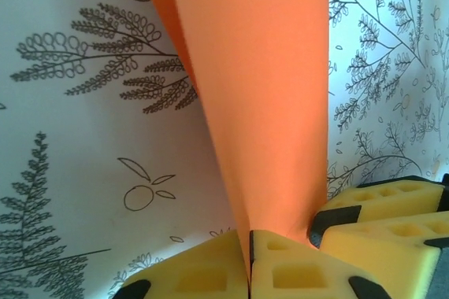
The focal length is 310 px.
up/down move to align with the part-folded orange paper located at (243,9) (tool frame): up by 6.5 centimetres
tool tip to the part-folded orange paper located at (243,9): 7.1 centimetres
